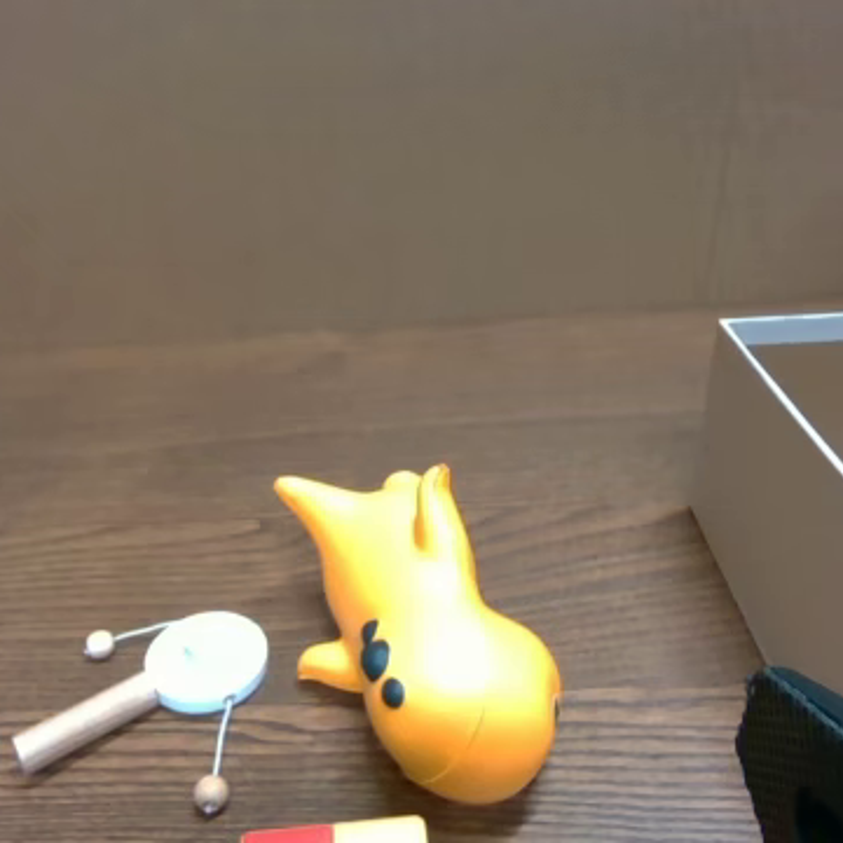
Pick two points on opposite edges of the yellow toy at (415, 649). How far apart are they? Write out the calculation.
Actual span ≈ 13.7 cm
Edge pixels: (325, 485), (498, 799)
Span in the image = √((498 − 325)² + (799 − 485)²) = 359 px
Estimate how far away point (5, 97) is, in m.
0.527
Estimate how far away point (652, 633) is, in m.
0.317
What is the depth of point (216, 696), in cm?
29.6
